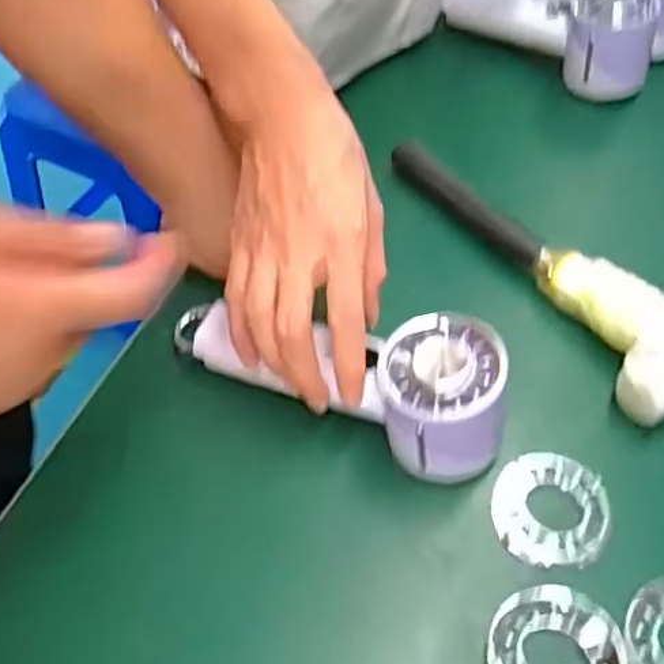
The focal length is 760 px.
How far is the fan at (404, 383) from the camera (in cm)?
43.2
